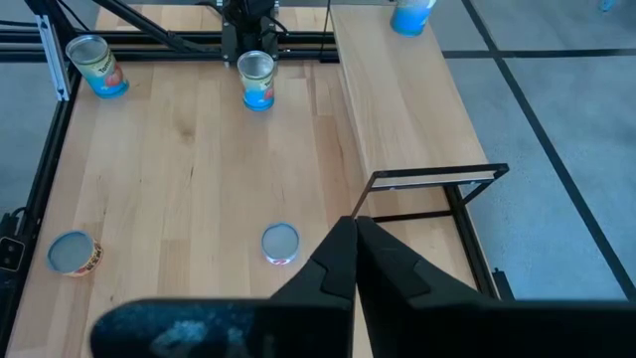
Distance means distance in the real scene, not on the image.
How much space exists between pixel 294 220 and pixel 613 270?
5.732 ft

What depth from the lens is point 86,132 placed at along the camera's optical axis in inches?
23.95

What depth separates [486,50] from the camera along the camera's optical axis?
2.127 m

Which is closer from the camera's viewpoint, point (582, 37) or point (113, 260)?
point (113, 260)

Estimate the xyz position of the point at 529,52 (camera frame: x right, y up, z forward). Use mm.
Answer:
(1452, 853, 2165)

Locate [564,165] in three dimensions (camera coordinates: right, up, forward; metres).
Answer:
(1.373, 0.064, 1.752)

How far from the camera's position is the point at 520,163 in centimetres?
172.2

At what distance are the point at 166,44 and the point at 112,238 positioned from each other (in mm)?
419

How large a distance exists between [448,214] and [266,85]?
430 millimetres

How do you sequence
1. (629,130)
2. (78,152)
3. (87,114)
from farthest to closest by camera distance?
(629,130) → (87,114) → (78,152)

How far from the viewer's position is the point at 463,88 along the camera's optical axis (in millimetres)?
1933

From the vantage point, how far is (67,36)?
0.629m

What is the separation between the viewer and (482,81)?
1978mm

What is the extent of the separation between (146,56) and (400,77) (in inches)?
21.62

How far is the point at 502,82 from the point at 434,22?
24.39 inches

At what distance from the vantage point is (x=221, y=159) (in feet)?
2.015

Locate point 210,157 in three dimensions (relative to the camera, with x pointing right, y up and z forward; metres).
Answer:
(-0.204, 0.037, 0.614)

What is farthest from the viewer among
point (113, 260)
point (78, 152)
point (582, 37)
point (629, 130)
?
point (582, 37)

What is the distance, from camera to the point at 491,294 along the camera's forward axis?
1.759 feet

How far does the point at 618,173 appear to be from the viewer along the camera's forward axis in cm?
177.3

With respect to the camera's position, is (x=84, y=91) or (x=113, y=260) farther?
(x=84, y=91)

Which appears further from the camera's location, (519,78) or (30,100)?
(519,78)

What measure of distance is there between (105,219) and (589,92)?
2.665 m
